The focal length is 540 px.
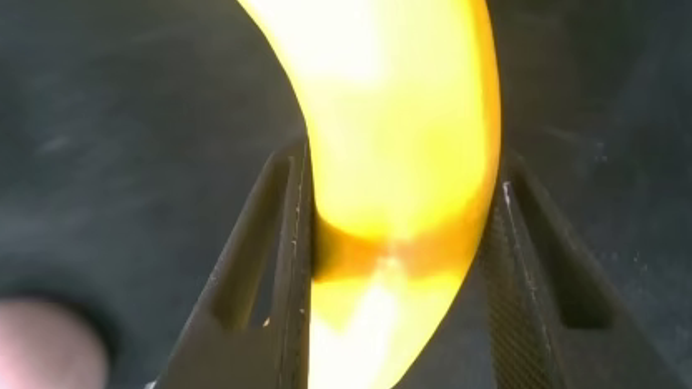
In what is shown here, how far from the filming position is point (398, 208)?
0.319 ft

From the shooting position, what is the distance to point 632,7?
5.55 inches

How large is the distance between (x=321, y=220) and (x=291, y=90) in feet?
0.249

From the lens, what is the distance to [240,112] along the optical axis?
178mm

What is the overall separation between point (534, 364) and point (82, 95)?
170mm

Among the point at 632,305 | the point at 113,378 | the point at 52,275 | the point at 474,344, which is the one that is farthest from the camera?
the point at 113,378

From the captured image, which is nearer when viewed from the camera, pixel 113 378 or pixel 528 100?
pixel 528 100

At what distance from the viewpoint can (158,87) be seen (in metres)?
0.179

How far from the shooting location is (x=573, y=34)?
147 millimetres

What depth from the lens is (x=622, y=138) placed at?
160mm

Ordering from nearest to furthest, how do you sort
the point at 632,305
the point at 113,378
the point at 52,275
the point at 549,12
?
the point at 549,12 < the point at 632,305 < the point at 52,275 < the point at 113,378

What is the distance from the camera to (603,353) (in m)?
0.074

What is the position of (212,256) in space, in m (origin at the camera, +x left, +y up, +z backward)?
(0.053, -0.024, -0.214)

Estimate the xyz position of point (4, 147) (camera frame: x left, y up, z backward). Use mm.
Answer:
(129, 18, -203)

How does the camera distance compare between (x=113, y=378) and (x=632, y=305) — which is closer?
(x=632, y=305)

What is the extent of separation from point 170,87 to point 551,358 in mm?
147

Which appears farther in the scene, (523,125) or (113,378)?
(113,378)

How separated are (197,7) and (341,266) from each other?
0.100 meters

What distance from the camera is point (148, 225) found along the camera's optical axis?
8.32 inches

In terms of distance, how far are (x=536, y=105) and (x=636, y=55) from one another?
0.029 meters

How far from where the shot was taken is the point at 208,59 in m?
0.170

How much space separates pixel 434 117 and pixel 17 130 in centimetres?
17.4

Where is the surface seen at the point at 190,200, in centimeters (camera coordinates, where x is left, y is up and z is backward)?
(5.8, -0.2, -20.1)
